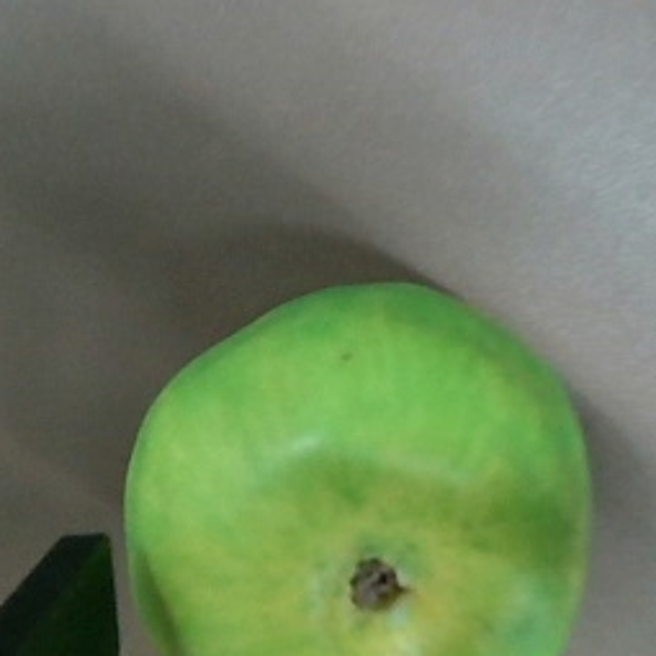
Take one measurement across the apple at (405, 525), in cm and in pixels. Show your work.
Actual span ≈ 6.8 cm
Edge pixels: (126, 542), (589, 514)
Span in the image = √((589 − 126)² + (542 − 514)²) = 464 px
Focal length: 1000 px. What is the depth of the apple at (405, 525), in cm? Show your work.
Distance from the camera = focal length × actual span / span in the image = 1000 × 6.8 / 464 = 14.7 cm
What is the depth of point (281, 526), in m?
0.133
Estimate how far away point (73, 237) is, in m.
0.206
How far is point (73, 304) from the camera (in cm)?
20.6
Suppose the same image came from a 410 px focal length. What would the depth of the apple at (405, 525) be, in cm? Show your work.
Distance from the camera = focal length × actual span / span in the image = 410 × 6.8 / 464 = 6.0 cm
